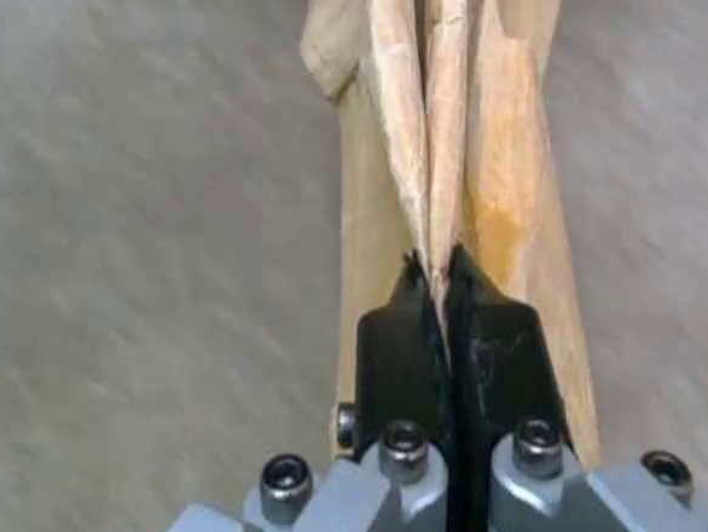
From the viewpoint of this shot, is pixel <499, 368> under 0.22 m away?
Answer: Yes.
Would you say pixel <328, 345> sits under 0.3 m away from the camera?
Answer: Yes.
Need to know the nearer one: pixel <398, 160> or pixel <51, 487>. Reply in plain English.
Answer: In the comparison between pixel <398, 160> and pixel <51, 487>, the closer to the camera is pixel <398, 160>.
